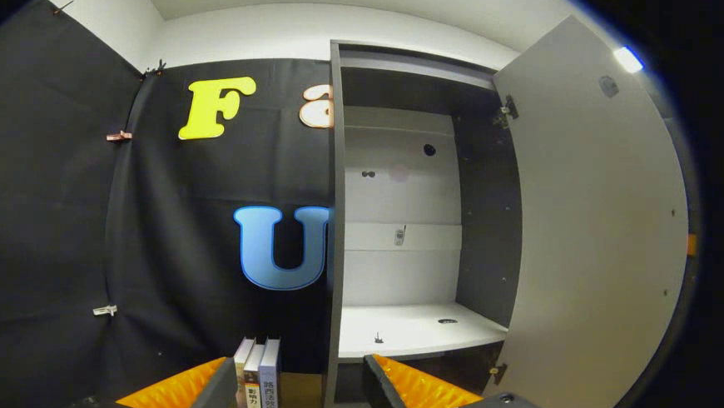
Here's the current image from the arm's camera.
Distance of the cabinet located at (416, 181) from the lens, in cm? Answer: approx. 71 cm
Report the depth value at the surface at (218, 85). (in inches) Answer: approx. 32 in
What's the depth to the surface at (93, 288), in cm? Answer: approx. 47 cm
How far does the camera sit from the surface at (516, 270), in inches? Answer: approx. 18 in
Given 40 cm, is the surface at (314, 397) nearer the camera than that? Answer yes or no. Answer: no
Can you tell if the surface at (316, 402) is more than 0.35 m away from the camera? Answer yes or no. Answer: yes
